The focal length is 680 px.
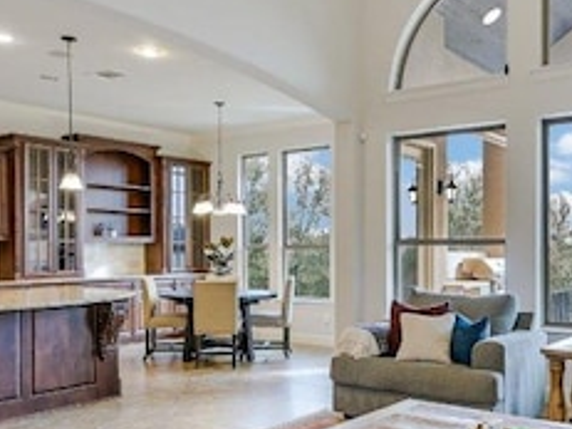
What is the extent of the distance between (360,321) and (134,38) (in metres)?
3.26

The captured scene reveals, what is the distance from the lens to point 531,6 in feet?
18.3

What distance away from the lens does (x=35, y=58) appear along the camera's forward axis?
264 inches

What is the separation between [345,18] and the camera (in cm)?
650

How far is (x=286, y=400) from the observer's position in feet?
18.3

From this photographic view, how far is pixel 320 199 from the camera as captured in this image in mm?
9354

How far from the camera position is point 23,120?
895 cm

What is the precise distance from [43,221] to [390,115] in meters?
4.61

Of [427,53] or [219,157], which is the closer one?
[427,53]

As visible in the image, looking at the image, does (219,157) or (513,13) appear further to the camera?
(219,157)

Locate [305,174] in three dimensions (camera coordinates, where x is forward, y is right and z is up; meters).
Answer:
(9.53, 0.32, 0.53)

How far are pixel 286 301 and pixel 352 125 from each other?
96.0 inches

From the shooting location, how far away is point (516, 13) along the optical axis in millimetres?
5650

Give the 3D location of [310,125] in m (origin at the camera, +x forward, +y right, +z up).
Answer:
(9.29, 0.38, 1.18)

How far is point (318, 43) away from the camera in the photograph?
6130 mm

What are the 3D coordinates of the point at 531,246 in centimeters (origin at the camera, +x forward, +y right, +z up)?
(553, 207, -28)

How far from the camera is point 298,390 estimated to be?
5.97 meters

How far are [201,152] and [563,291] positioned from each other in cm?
651

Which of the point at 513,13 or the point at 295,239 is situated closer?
the point at 513,13

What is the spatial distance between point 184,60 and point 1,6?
1.80 meters

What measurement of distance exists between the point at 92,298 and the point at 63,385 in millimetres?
724
